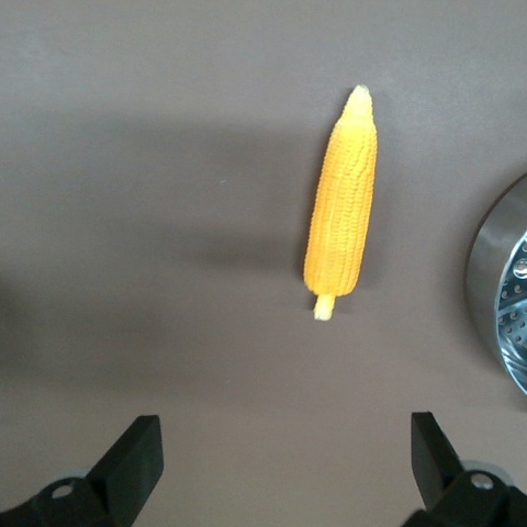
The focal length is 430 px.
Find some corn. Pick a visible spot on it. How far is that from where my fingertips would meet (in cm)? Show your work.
Where the fingertips would meet: pixel (287, 419), depth ≈ 16.4 cm
Corn: pixel (346, 187), depth ≈ 34.8 cm
Forward = object depth - fingertip depth = 34.8 - 16.4 = 18.4 cm
Right of the fingertips ≈ 3.6 cm
Down from the fingertips ≈ -12.4 cm
Total distance = sqrt(forward^2 + right^2 + down^2) = sqrt(18.4^2 + 3.6^2 + (-12.4)^2) = 22.5 cm
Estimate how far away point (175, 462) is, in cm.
49.5
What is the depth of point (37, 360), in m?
0.457
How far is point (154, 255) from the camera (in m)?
0.415
